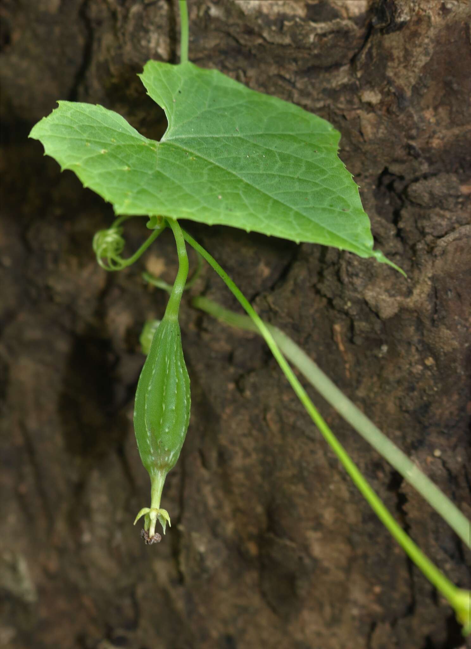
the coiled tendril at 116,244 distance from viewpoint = 175 millimeters
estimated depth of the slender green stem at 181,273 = 141 millimeters
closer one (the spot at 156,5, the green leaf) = The green leaf
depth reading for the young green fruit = 143 millimeters
